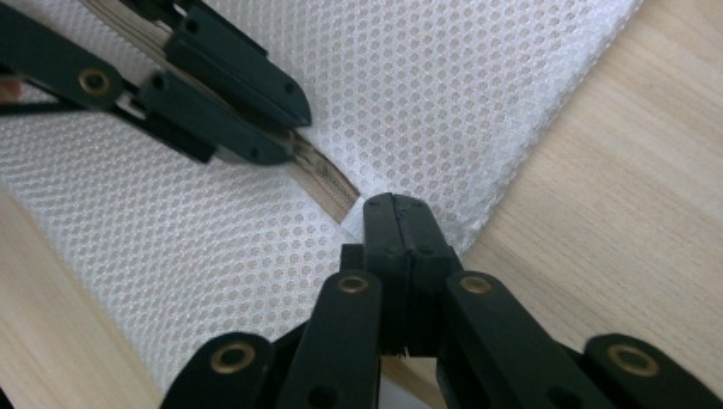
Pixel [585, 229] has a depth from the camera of 106 millimeters.
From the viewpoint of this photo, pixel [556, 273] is 105 millimeters away.
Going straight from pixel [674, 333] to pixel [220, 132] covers 128 millimeters.
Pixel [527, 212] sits 110 millimeters from the camera.
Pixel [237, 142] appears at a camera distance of 94 millimeters.
